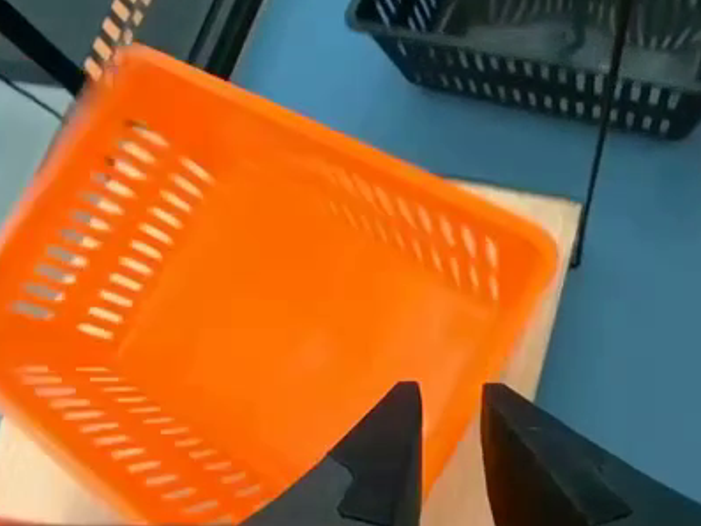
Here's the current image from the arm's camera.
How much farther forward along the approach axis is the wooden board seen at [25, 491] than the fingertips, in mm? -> 90 millimetres
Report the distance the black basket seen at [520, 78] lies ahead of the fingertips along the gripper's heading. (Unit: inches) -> 6.0 inches
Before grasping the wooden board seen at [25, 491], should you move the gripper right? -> no
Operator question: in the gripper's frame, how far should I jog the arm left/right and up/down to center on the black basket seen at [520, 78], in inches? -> right by 1.4 inches / up by 2.6 inches
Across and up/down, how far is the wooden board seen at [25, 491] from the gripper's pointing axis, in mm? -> left by 161 millimetres / down by 88 millimetres
